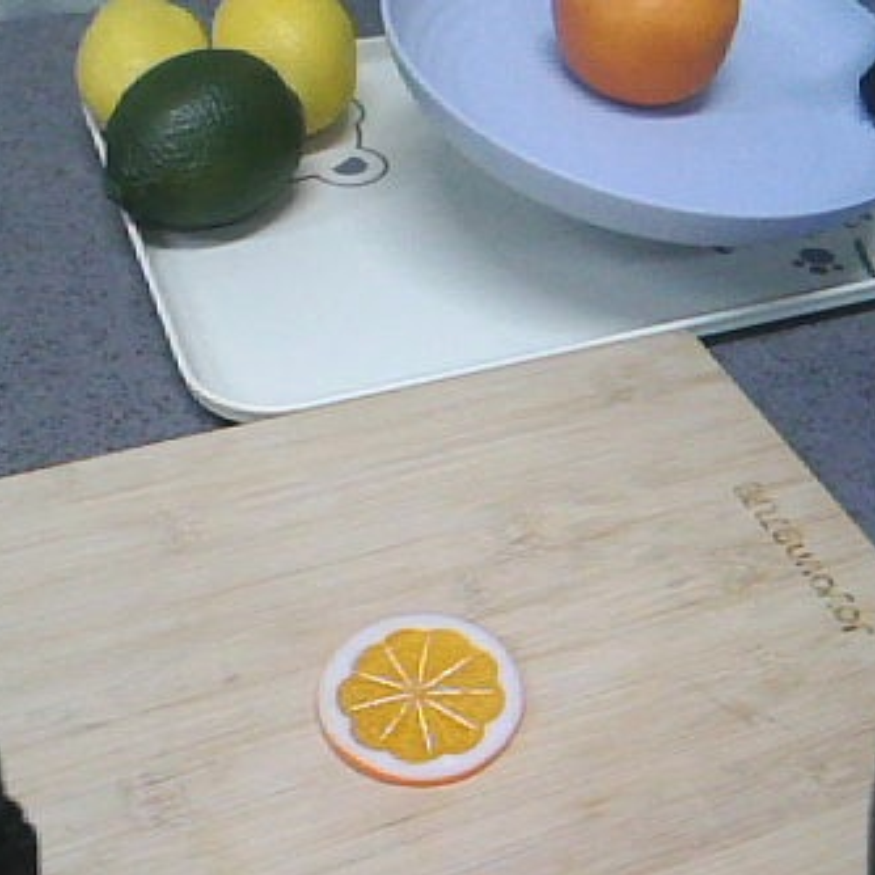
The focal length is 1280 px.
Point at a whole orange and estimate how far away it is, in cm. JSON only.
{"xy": [637, 51], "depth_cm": 50.6}
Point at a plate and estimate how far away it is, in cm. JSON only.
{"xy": [774, 155], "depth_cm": 51.9}
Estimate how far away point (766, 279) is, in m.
0.526
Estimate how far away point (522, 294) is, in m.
0.513
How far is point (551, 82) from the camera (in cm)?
53.3
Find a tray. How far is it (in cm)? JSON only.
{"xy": [399, 273], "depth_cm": 52.0}
